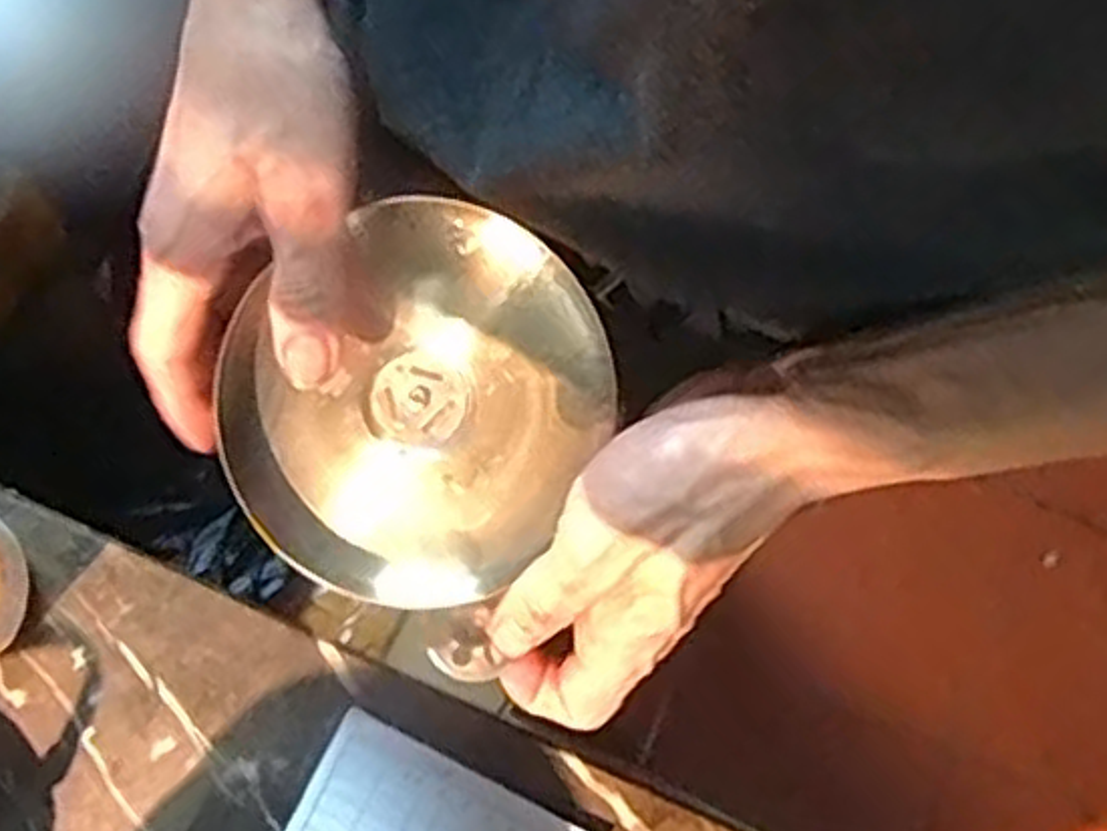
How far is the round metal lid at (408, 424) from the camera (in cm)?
41.1
